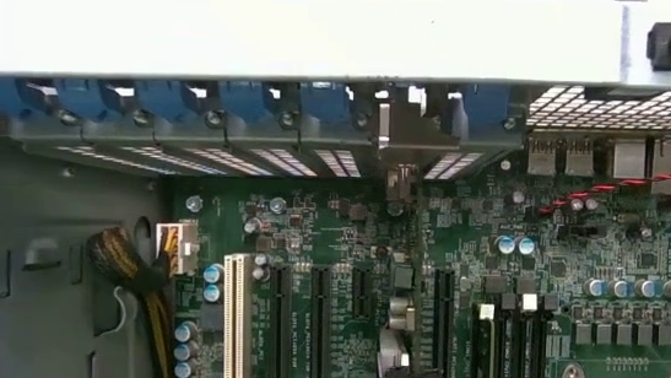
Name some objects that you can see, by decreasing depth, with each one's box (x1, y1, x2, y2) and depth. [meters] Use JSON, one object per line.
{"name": "blue capacitor", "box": [174, 320, 199, 342], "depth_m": 0.238}
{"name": "blue capacitor", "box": [518, 237, 536, 255], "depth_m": 0.236}
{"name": "blue capacitor", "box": [202, 263, 224, 284], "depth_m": 0.236}
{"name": "blue capacitor", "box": [202, 284, 221, 303], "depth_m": 0.236}
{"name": "blue plastic clip", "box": [462, 85, 510, 136], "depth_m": 0.125}
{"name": "blue plastic clip", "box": [301, 83, 352, 126], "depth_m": 0.123}
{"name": "blue plastic clip", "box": [218, 81, 276, 124], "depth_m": 0.122}
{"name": "blue plastic clip", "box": [135, 81, 200, 123], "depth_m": 0.122}
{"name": "blue plastic clip", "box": [54, 79, 124, 123], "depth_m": 0.121}

